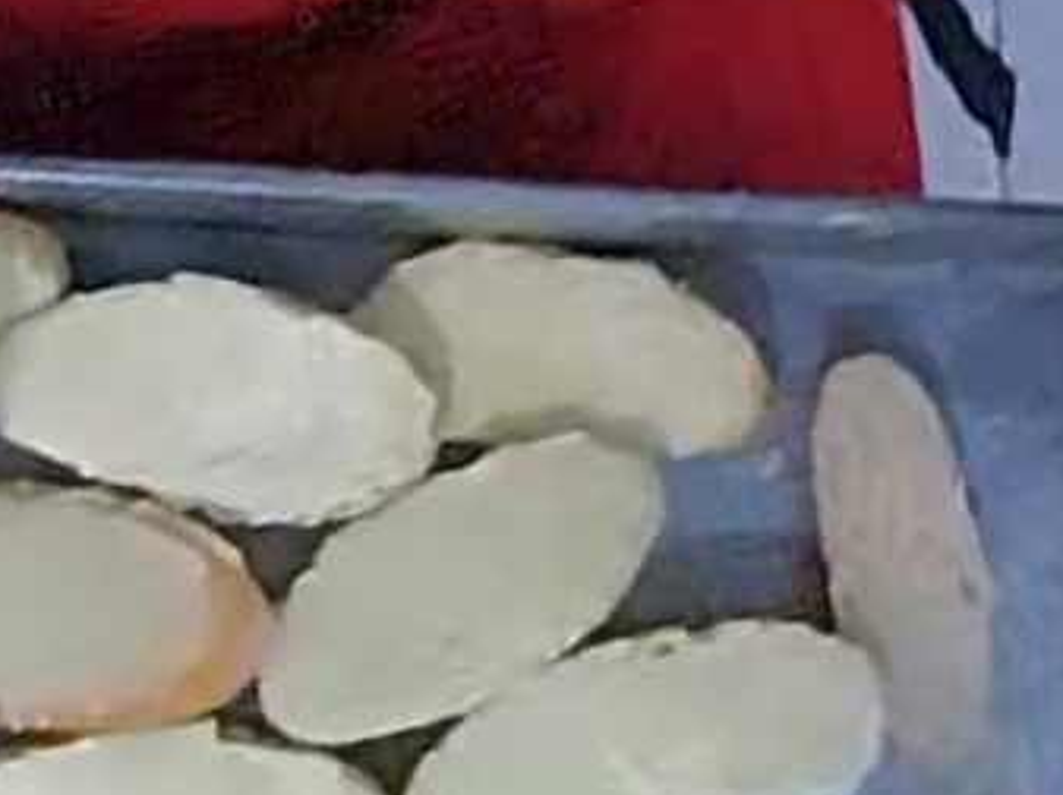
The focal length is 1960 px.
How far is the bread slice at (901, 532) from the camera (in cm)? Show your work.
Opposite edges: (851, 354), (954, 762)
Real size ≈ 8.1 cm
Size in pixels = √((954 − 851)² + (762 − 354)²) = 421 px
Depth = focal length × real size / size in pixels = 1960 × 8.1 / 421 = 37.7 cm
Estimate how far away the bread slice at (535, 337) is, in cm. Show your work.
Opposite edges: (351, 318), (758, 350)
Real size ≈ 7.9 cm
Size in pixels = √((758 − 351)² + (350 − 318)²) = 408 px
Depth = focal length × real size / size in pixels = 1960 × 7.9 / 408 = 38.0 cm
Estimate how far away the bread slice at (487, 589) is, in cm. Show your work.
Opposite edges: (258, 702), (658, 477)
Real size ≈ 8.7 cm
Size in pixels = √((658 − 258)² + (702 − 477)²) = 459 px
Depth = focal length × real size / size in pixels = 1960 × 8.7 / 459 = 37.2 cm
